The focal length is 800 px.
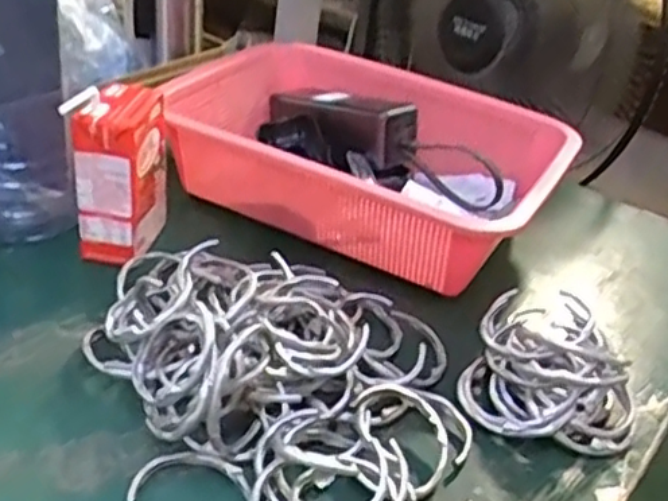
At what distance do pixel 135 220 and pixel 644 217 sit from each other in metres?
0.43

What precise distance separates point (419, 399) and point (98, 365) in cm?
18.1

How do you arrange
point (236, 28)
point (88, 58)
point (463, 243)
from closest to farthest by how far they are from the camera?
point (463, 243) → point (88, 58) → point (236, 28)

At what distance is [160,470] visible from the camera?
40.2 cm

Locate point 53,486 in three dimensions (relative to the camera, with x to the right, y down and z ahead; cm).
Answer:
(-13.9, 11.7, 39.1)

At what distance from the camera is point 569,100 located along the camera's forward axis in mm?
884

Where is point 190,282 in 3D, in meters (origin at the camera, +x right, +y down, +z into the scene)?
(-0.082, 0.018, 0.457)

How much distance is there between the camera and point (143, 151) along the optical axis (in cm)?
53.9

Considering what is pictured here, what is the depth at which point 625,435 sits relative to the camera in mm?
461

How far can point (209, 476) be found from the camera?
40.6cm

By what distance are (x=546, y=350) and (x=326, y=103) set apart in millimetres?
287

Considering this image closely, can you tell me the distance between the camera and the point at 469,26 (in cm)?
83.3

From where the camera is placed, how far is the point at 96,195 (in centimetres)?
52.2

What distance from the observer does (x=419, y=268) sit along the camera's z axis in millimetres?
548

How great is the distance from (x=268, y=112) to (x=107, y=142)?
0.23 meters

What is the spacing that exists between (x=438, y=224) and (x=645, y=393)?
16.7 cm

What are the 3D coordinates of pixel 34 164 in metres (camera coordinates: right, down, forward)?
(-0.211, -0.060, 0.559)

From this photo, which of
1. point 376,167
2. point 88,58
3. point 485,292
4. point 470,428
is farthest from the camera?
point 88,58

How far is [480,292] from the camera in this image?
0.57 meters

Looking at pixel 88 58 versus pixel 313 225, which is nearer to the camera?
pixel 313 225

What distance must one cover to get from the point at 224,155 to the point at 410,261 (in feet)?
0.50

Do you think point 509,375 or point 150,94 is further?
point 150,94

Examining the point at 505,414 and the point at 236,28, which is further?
the point at 236,28
